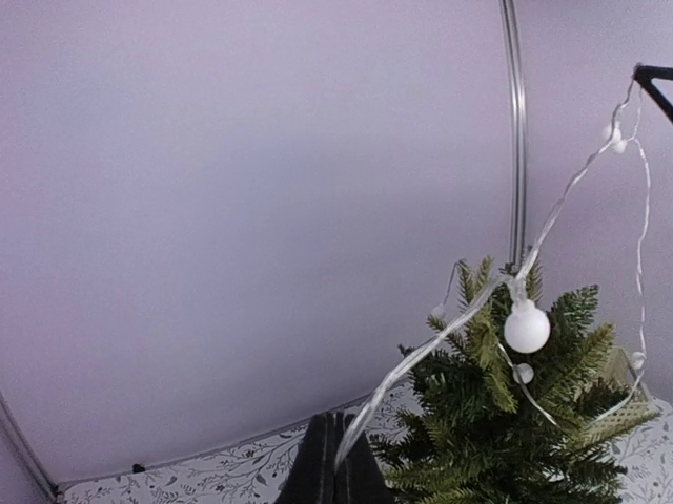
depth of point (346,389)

71.1 centimetres

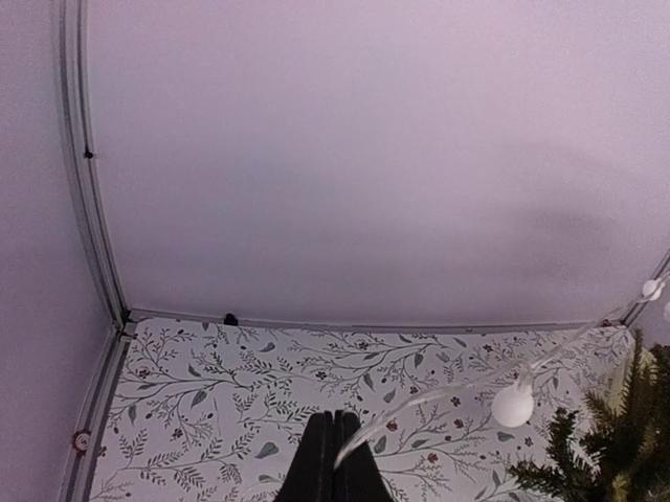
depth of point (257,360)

50.5 centimetres

